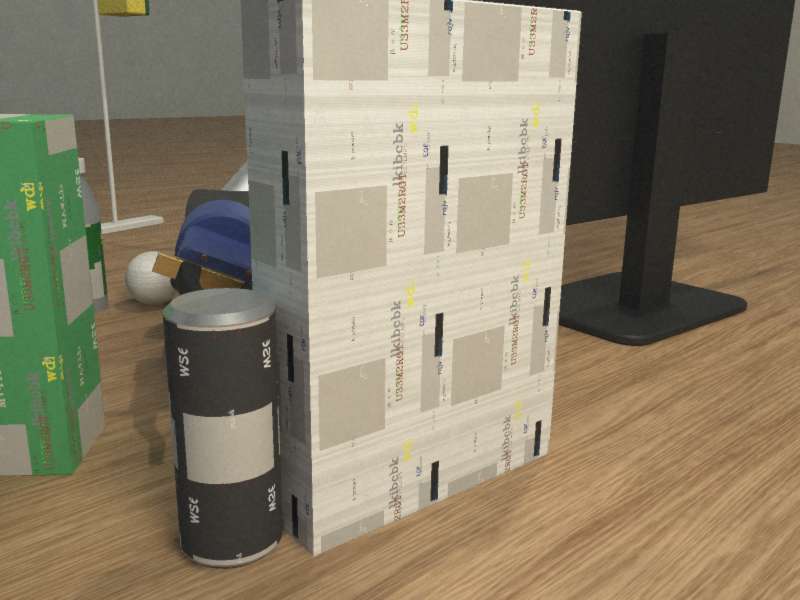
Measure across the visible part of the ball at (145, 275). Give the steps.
Physical span ~ 5.2 cm
Edges: (136, 257), (158, 303)
Span in the image = sqrt((158 - 136)**2 + (303 - 257)**2) = 51 px
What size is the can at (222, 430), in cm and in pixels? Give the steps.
Physical span ~ 13.9 cm
Edges: (218, 288), (227, 568)
Span in the image = sqrt((227 - 218)**2 + (568 - 288)**2) = 280 px
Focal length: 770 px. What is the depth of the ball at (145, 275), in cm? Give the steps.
Distance = focal length * physical span / span in the image = 770 * 5.2 / 51 = 78.5 cm
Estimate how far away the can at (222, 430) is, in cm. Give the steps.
Distance = focal length * physical span / span in the image = 770 * 13.9 / 280 = 38.2 cm
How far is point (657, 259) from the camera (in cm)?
79.5
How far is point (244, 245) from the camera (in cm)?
61.5
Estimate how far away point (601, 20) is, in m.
0.696
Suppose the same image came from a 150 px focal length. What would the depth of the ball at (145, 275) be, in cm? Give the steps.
Distance = focal length * physical span / span in the image = 150 * 5.2 / 51 = 15.3 cm
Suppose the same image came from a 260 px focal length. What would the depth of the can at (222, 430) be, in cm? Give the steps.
Distance = focal length * physical span / span in the image = 260 * 13.9 / 280 = 12.9 cm
